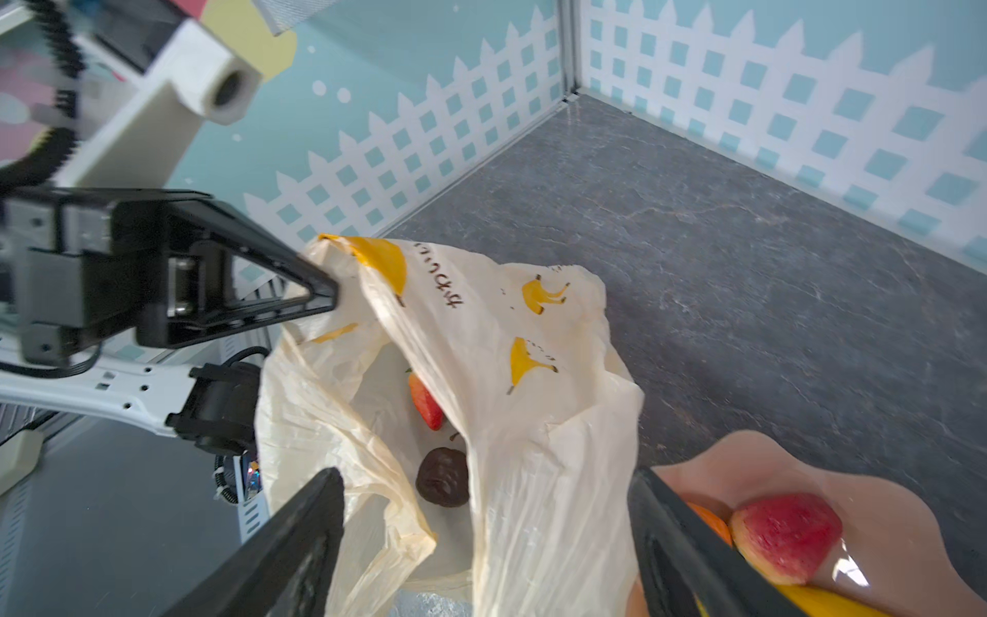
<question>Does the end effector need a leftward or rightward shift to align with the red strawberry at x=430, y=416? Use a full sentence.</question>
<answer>In this image, the red strawberry at x=430, y=416 sits on the gripper's left.</answer>
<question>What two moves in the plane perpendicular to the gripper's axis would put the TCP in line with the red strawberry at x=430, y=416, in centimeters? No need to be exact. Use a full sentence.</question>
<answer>To line the gripper up with the red strawberry at x=430, y=416 in its own frame, it should move 6 centimeters left and 22 centimeters down.</answer>
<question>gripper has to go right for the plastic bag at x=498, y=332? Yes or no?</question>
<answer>Yes.</answer>
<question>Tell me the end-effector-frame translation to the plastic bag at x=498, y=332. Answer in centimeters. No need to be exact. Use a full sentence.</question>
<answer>In gripper coordinates, the offset from the fingertips to the plastic bag at x=498, y=332 is 1 centimeter right, 3 centimeters down and 12 centimeters forward.</answer>
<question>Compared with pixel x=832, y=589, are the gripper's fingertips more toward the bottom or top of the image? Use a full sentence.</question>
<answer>The gripper's fingertips are nearer the top of the image than pixel x=832, y=589.</answer>
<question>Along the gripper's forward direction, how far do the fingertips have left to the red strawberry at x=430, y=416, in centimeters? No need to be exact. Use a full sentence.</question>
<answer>In the gripper's forward direction, the gap from the tips to the red strawberry at x=430, y=416 measures 24 centimeters.</answer>
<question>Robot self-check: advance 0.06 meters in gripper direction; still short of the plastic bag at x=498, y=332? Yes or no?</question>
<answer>Yes.</answer>
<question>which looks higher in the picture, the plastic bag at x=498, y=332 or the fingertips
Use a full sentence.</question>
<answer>The plastic bag at x=498, y=332 is higher in the picture.</answer>
